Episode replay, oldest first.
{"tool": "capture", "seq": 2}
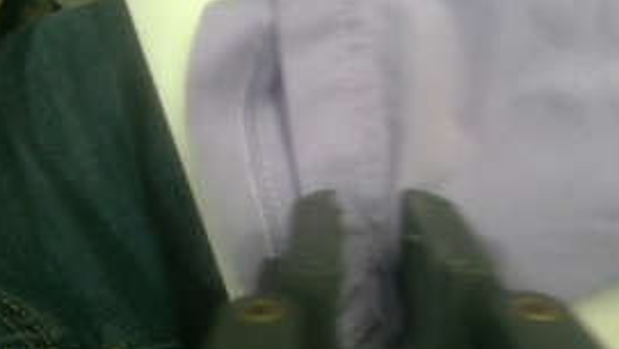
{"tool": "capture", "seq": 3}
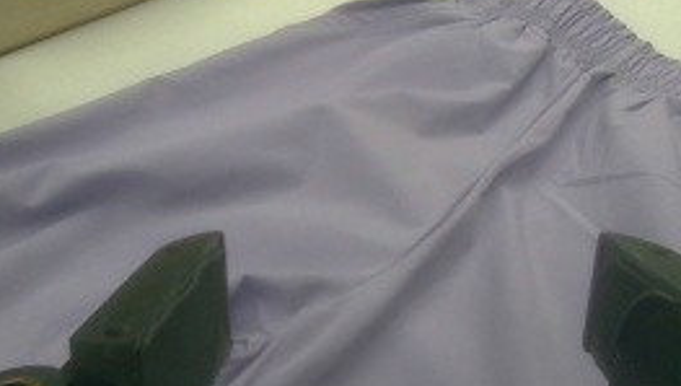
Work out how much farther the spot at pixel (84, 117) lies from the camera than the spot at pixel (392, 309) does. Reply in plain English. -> Measured from the camera, the spot at pixel (84, 117) sits behind the spot at pixel (392, 309) by 9.0 centimetres.
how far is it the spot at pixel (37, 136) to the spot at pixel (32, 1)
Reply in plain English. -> Going straight from the spot at pixel (37, 136) to the spot at pixel (32, 1) covers 13.4 centimetres.
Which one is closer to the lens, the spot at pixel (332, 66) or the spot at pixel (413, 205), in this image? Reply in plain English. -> Between the spot at pixel (413, 205) and the spot at pixel (332, 66), the nearer to the camera turns out to be the spot at pixel (413, 205).
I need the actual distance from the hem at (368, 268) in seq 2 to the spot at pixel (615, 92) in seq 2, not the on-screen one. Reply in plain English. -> As the crow flies, the hem at (368, 268) in seq 2 to the spot at pixel (615, 92) in seq 2 is 6.3 centimetres.
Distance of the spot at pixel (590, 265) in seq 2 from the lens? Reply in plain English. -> The camera sees the spot at pixel (590, 265) in seq 2 at a depth of 9.3 centimetres.
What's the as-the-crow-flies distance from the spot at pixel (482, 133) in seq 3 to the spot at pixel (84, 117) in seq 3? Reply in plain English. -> The spot at pixel (84, 117) in seq 3 lies at a distance from the spot at pixel (482, 133) in seq 3 of about 19.6 centimetres.
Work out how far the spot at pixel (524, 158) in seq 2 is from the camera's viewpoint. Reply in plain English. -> From where the picture was taken, the spot at pixel (524, 158) in seq 2 is about 9.9 centimetres away.
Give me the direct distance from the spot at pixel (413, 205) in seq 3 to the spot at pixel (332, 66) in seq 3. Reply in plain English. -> From the spot at pixel (413, 205) in seq 3 to the spot at pixel (332, 66) in seq 3 it is 12.1 centimetres.
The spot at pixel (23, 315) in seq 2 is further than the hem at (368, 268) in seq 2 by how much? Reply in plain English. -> Relative to the hem at (368, 268) in seq 2, the spot at pixel (23, 315) in seq 2 is further back by 7.3 centimetres.
